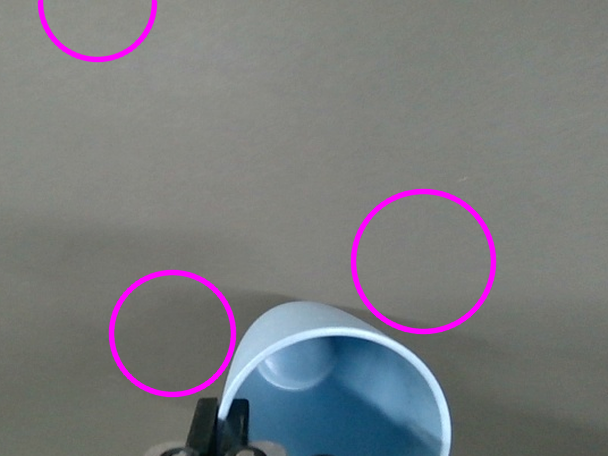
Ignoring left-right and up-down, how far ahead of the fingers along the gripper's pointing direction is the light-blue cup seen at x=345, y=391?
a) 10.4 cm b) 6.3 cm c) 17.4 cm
b) 6.3 cm
